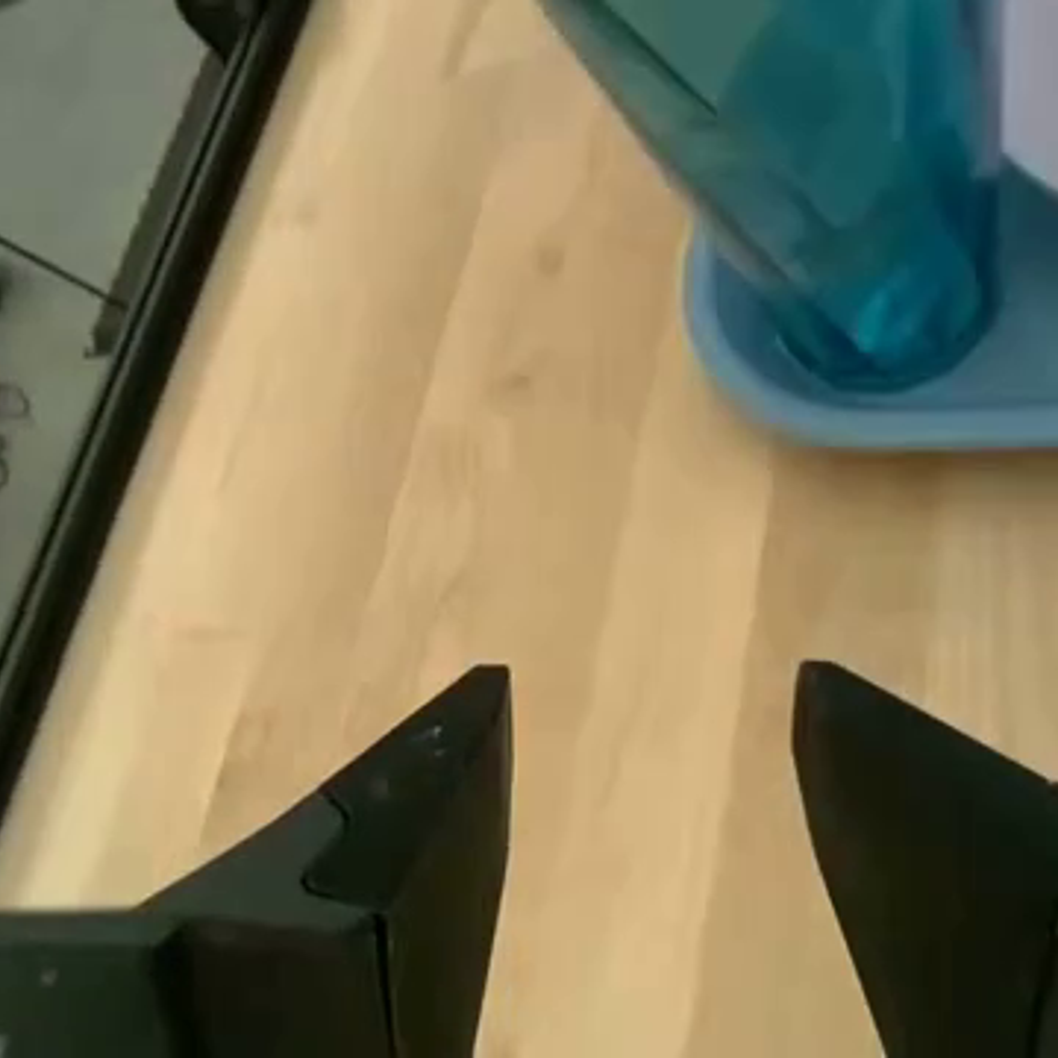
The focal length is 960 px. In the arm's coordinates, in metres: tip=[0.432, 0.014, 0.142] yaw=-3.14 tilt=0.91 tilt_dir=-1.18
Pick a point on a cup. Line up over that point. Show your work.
Cup: pixel (815, 177)
Spot straight below the gripper: (898, 864)
Gap right in the image ≈ 0.019 m, after correcting for the viewing angle (in raw pixels, the point is left of the landing spot)
Gap up in the image ≈ 0.116 m
Image right, in the arm's axes = (cos(yaw), sin(yaw)) = (cos(-3.14), sin(-3.14)) = (-1.000, -0.002)
Image up, in the arm's axes = (-sin(yaw), cos(yaw)) = (0.002, -1.000)
Move = gap right × image right + gap up × image up = 0.019 × (-1.000, -0.002) + 0.116 × (0.002, -1.000) = (-0.019, -0.116) m
Goal = tip + move = (0.432, 0.014) + (-0.019, -0.116) = (0.413, -0.102) m
Distance to move = √((-0.019)² + (-0.116)²) = 0.118 m
Lined up before moving (within 0.02 m)? 0.118 ≥ 0.02, so no
